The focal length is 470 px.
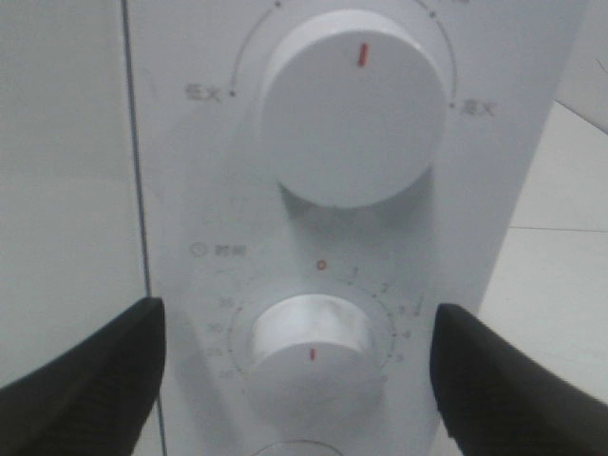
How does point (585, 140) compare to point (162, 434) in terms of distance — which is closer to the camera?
point (162, 434)

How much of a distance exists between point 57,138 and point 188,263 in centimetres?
4.2

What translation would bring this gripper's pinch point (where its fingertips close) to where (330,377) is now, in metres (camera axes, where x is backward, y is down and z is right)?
(-0.003, 0.012, 0.006)

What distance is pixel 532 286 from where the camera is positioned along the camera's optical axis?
1.121 ft

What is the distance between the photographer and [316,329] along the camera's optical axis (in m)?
0.121

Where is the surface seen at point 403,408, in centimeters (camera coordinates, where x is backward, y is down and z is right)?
(-15.4, 6.3, 3.2)

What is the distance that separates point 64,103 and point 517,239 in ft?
1.217

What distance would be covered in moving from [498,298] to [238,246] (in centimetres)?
25.9

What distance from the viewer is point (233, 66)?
0.324 feet

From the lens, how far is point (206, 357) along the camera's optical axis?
139 mm

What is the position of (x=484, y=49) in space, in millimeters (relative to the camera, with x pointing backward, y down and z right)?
(-99, -33, 37)

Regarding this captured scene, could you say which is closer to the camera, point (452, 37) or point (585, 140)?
point (452, 37)

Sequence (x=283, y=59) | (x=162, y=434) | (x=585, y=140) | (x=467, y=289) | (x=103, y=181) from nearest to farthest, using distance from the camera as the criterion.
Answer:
(x=283, y=59) → (x=103, y=181) → (x=467, y=289) → (x=162, y=434) → (x=585, y=140)

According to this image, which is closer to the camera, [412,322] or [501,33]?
[501,33]

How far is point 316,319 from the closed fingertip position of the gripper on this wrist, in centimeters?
0.5

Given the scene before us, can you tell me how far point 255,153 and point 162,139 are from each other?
2.1cm

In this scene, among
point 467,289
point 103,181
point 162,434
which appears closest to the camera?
point 103,181

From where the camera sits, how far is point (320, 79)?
0.282 ft

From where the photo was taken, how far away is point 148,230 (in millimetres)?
117

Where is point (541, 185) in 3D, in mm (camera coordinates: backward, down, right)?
(-481, -25, 238)

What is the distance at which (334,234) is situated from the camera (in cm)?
11.9

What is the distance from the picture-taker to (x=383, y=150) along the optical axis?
93 millimetres

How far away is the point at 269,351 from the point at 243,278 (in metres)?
0.020

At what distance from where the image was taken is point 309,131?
90mm

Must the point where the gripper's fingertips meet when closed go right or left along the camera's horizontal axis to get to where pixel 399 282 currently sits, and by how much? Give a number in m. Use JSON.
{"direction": "right", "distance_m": 0.025}

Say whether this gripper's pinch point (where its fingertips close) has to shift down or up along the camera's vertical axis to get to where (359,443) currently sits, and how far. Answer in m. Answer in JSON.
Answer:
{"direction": "down", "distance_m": 0.047}

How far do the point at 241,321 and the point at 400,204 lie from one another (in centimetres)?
5.5
